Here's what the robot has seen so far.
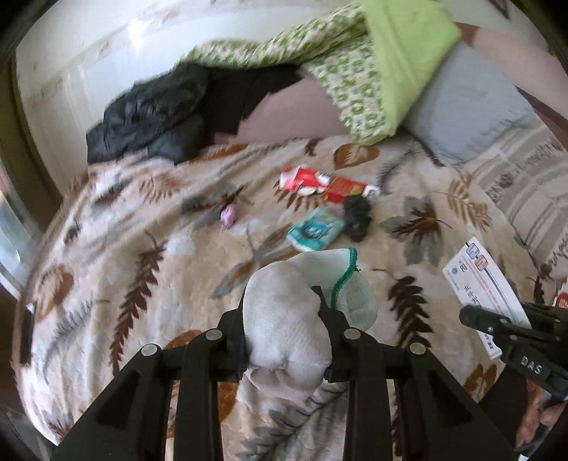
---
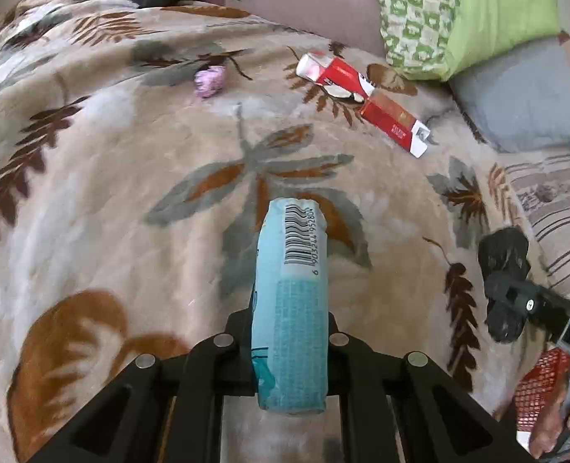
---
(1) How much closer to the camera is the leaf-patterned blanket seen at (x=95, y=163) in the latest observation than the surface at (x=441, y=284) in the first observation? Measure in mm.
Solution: 106 millimetres
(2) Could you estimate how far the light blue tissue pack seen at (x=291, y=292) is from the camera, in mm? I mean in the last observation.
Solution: roughly 72 millimetres
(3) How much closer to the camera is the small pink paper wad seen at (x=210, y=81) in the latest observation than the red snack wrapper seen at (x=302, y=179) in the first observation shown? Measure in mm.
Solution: 195 millimetres
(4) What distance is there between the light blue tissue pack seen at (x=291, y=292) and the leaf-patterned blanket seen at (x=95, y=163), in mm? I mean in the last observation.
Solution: roughly 147 millimetres
